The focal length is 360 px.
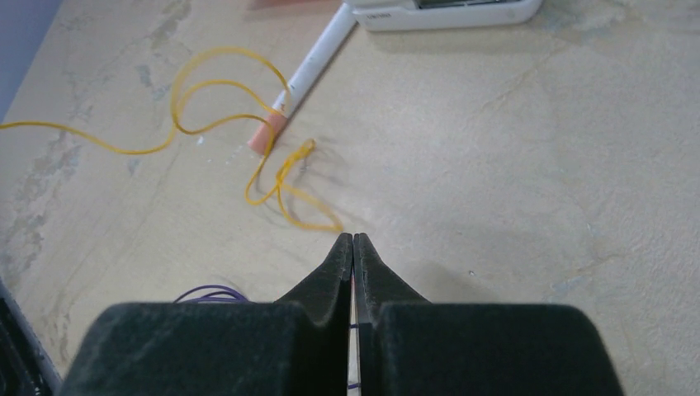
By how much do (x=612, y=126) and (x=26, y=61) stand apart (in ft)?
2.326

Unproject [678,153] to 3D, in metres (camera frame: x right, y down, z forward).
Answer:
(0.129, -0.020, 0.142)

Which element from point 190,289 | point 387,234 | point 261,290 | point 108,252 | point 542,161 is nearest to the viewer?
point 542,161

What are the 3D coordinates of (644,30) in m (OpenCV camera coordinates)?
(0.128, -0.077, 0.157)

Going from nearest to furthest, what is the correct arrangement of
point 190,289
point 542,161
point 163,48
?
1. point 542,161
2. point 190,289
3. point 163,48

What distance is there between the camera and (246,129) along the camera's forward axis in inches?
10.20

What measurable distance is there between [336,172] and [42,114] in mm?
438

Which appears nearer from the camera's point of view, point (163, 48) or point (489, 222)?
point (489, 222)

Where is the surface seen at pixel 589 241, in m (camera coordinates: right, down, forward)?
(0.097, 0.016, 0.148)

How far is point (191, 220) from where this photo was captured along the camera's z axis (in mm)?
263

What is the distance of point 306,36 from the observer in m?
0.254

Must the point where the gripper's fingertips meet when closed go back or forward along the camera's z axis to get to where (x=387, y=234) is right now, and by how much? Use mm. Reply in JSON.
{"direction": "forward", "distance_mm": 41}

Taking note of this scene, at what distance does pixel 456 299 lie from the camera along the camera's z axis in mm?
167

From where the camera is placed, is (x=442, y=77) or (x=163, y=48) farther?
(x=163, y=48)

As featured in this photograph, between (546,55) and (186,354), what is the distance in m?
0.199

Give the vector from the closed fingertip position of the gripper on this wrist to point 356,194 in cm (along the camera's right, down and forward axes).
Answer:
(0.1, -2.1, 5.5)

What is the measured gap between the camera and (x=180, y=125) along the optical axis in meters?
0.297

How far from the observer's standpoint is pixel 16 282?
0.363 m

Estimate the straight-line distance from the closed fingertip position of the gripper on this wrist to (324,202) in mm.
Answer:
68

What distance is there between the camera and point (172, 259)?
0.861 feet

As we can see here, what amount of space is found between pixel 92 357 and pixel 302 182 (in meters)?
0.195

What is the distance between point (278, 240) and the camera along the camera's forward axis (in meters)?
0.222

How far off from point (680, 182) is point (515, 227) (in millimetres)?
63

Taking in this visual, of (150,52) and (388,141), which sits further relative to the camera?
(150,52)

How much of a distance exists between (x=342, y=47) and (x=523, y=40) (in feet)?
0.361

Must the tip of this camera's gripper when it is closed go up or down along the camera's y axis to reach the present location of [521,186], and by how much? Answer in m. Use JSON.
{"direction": "up", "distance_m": 0.023}

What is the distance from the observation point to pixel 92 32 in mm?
419
